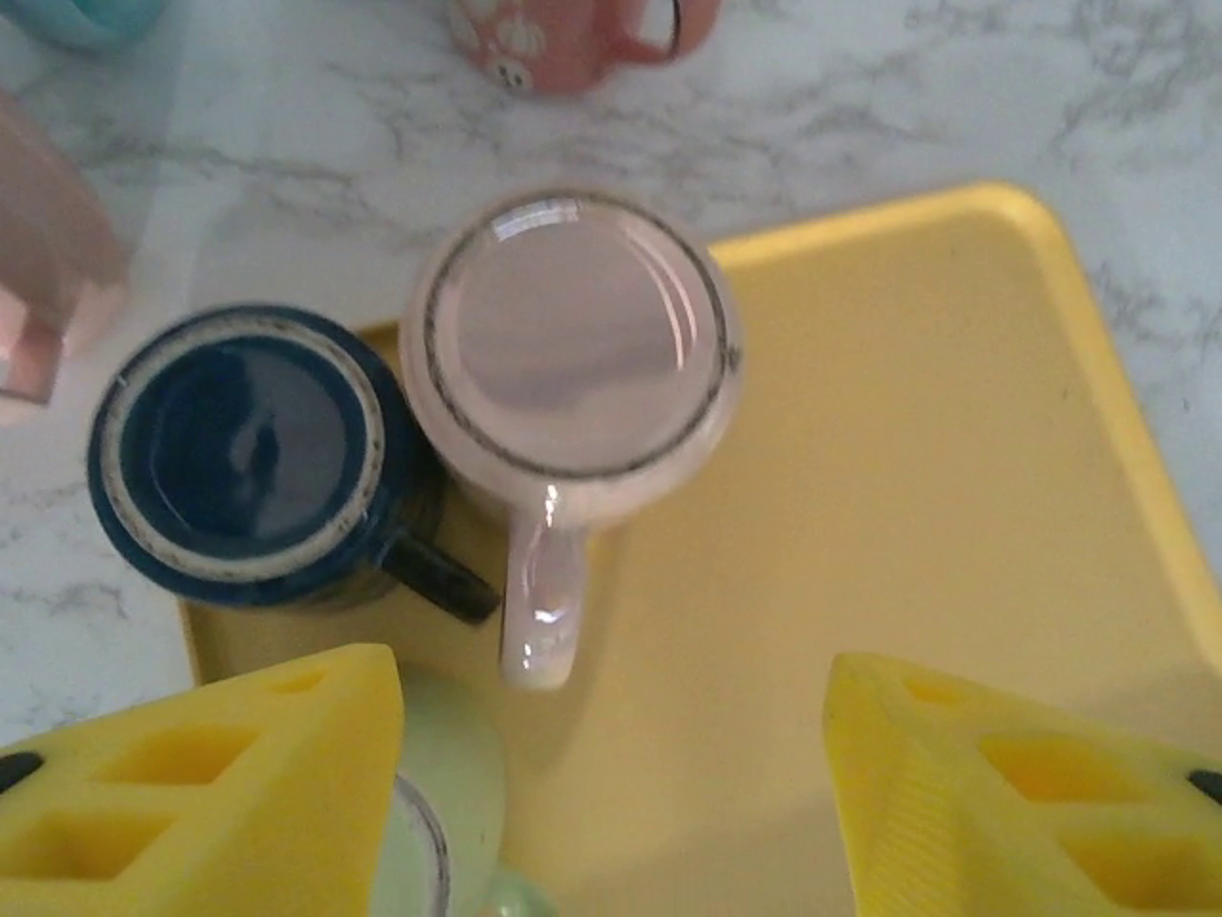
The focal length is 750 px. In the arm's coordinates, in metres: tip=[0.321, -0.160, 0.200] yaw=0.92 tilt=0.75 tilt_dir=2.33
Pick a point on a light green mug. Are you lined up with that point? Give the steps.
Light green mug: at (440, 870)
Going straight down, the gripper lands at: (562, 656)
Error right in the image ≈ -0.027 m
Error up in the image ≈ -0.046 m
Image right, in the arm's axes = (cos(yaw), sin(yaw)) = (cos(0.92), sin(0.92)) = (0.606, 0.796)
Image up, in the arm's axes = (-sin(yaw), cos(yaw)) = (-0.796, 0.606)
Move = error right × image right + error up × image up = -0.027 × (0.606, 0.796) + (-0.046) × (-0.796, 0.606) = (0.020, -0.049) m
Goal = tip + move = (0.321, -0.160) + (0.020, -0.049) = (0.341, -0.209) m
Distance to move = √(0.020² + (-0.049)²) = 0.053 m
Lined up (within 0.02 m)? 0.053 ≥ 0.02, so no
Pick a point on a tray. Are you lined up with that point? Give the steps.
Tray: at (936, 488)
Going straight down, the gripper lands at: (562, 656)
Error right in the image ≈ 0.158 m
Error up in the image ≈ 0.064 m
Image right, in the arm's axes = (cos(yaw), sin(yaw)) = (cos(0.92), sin(0.92)) = (0.606, 0.796)
Image up, in the arm's axes = (-sin(yaw), cos(yaw)) = (-0.796, 0.606)
Move = error right × image right + error up × image up = 0.158 × (0.606, 0.796) + 0.064 × (-0.796, 0.606) = (0.045, 0.165) m
Goal = tip + move = (0.321, -0.160) + (0.045, 0.165) = (0.366, 0.005) m
Distance to move = √(0.045² + 0.165²) = 0.171 m
Lined up (within 0.02 m)? 0.171 ≥ 0.02, so no
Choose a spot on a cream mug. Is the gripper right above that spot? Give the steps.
Cream mug: at (569, 335)
Going straight down, the gripper lands at: (562, 656)
Error right in the image ≈ -0.003 m
Error up in the image ≈ 0.075 m
Image right, in the arm's axes = (cos(yaw), sin(yaw)) = (cos(0.92), sin(0.92)) = (0.606, 0.796)
Image up, in the arm's axes = (-sin(yaw), cos(yaw)) = (-0.796, 0.606)
Move = error right × image right + error up × image up = -0.003 × (0.606, 0.796) + 0.075 × (-0.796, 0.606) = (-0.062, 0.043) m
Goal = tip + move = (0.321, -0.160) + (-0.062, 0.043) = (0.259, -0.117) m
Distance to move = √((-0.062)² + 0.043²) = 0.075 m
Lined up (within 0.02 m)? 0.075 ≥ 0.02, so no
